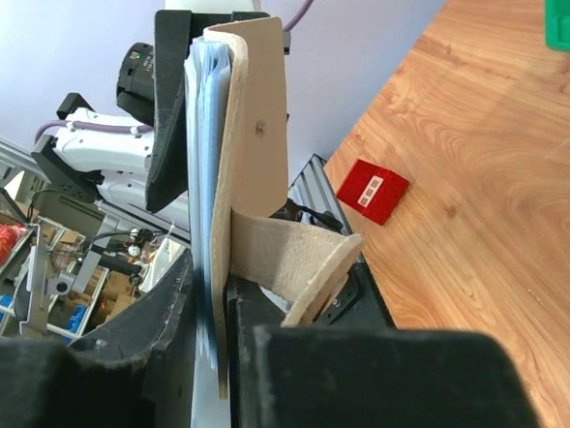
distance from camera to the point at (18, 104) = 717 mm
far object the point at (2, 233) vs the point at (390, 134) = The point at (2, 233)
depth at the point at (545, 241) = 347 mm
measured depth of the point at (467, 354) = 35 mm
